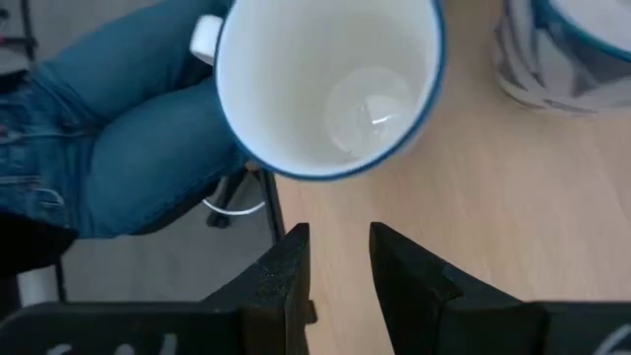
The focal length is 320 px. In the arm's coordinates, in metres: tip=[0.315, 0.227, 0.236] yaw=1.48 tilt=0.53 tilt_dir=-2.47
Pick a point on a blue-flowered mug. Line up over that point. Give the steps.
Blue-flowered mug: pixel (562, 48)
Going straight down, the gripper lands at: (390, 211)
Gap right in the picture ≈ 0.064 m
Gap up in the picture ≈ 0.057 m
Picture right, in the arm's axes = (cos(yaw), sin(yaw)) = (cos(1.48), sin(1.48)) = (0.091, 0.996)
Picture up, in the arm's axes = (-sin(yaw), cos(yaw)) = (-0.996, 0.091)
Move = gap right * picture right + gap up * picture up = 0.064 * (0.091, 0.996) + 0.057 * (-0.996, 0.091) = (-0.051, 0.069) m
Target = tip + move = (0.315, 0.227) + (-0.051, 0.069) = (0.264, 0.296) m
Length of the move = sqrt((-0.051)^2 + 0.069^2) = 0.086 m
Lined up before moving (within 0.02 m)? 0.086 >= 0.02, so no
